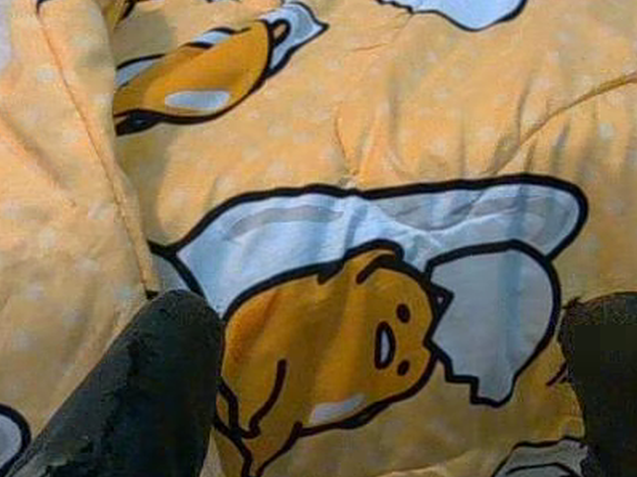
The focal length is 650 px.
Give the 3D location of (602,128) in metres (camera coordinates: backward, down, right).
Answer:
(-0.372, -0.063, 0.165)

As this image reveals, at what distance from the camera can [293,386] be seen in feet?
1.247

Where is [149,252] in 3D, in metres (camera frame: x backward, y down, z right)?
(-0.362, 0.008, -0.093)

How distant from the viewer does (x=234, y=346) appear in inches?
14.32

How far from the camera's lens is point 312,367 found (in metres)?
0.377

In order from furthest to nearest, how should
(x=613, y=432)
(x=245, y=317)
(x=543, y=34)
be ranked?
(x=543, y=34)
(x=245, y=317)
(x=613, y=432)

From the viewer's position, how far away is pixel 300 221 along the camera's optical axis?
0.364 m

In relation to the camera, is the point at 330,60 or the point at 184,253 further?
the point at 330,60

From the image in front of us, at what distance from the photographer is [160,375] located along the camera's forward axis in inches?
3.09

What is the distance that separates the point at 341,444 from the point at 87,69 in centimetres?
26.7

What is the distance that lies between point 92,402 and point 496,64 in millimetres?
401

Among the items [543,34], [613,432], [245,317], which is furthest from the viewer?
[543,34]

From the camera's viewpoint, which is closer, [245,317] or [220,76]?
[245,317]

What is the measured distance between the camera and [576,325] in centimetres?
10.0

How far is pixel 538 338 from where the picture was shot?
1.284 ft

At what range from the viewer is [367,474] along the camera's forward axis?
0.424 meters

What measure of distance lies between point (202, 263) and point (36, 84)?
13.3 cm

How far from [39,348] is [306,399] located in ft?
0.493

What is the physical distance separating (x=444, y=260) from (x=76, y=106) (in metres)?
0.218

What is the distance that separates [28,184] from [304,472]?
0.240m

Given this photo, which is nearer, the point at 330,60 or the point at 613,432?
the point at 613,432

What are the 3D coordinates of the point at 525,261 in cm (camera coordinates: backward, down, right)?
(-37.4, 1.4, 12.1)

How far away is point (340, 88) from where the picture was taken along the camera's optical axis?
1.421 ft
